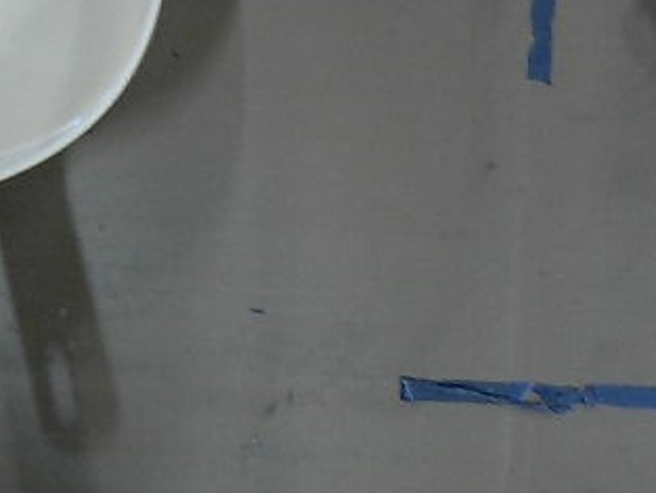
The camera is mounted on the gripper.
1. Roughly how far is the surface at (202, 233) from the surface at (246, 43) in the actual scene? No need to be exact. Write numbers in words.
Eight centimetres
2. how far the surface at (537, 391) from the surface at (441, 133)
No need to be exact. Write numbers in words.
Twelve centimetres
3. Let me know the depth of the surface at (485, 439). No need to be exact. Write numbers in words.
Forty-three centimetres
4. Along the viewing direction, how far away is the surface at (537, 391)? No need to be exact. Write numbers in words.
Forty-three centimetres
